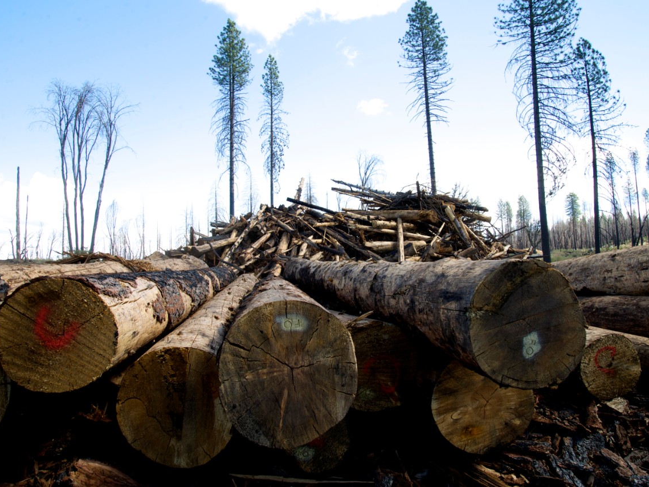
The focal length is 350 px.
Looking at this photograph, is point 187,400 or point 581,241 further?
point 581,241

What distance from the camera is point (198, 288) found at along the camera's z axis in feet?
14.9

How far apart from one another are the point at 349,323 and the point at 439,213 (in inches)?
312

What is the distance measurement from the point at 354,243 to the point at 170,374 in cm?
686

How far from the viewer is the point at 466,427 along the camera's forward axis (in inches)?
105

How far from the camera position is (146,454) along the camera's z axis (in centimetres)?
241

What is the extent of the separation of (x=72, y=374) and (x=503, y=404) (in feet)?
10.3

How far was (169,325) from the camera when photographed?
3.36 meters

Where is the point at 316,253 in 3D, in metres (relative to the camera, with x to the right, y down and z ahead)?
(-0.19, 0.26, 8.98)

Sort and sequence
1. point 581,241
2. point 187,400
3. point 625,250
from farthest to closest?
point 581,241 > point 625,250 > point 187,400

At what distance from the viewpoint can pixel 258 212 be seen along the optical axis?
11032mm

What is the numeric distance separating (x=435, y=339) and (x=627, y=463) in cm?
181

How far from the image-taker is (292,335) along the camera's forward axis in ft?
7.52

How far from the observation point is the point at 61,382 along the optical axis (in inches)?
94.2

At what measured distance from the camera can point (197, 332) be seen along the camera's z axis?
2886 millimetres

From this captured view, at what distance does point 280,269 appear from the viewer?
27.8 feet

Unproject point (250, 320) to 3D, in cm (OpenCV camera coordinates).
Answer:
(-46, 48, 225)

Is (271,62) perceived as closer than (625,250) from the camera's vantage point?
No

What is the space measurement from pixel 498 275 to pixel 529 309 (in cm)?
31

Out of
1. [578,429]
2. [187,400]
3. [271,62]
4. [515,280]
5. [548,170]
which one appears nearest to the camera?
[515,280]

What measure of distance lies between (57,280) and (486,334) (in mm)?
2675

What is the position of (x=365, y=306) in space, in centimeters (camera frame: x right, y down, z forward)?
(46, 70, 391)

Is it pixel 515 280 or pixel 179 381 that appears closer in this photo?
pixel 515 280
